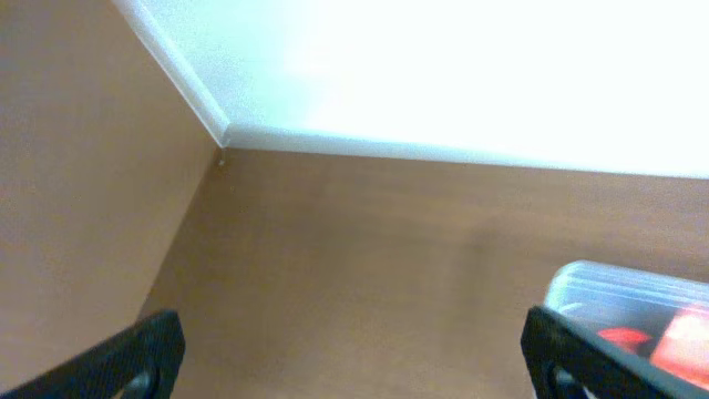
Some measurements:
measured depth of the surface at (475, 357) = 45.4 centimetres
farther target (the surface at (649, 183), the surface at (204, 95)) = the surface at (204, 95)
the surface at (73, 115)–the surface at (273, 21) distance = 28.9 centimetres
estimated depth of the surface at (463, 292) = 49.6 centimetres
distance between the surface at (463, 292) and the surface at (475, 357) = 8.4 centimetres
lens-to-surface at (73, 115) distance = 46.5 centimetres
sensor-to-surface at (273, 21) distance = 47.6 centimetres
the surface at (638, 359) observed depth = 6.5 centimetres
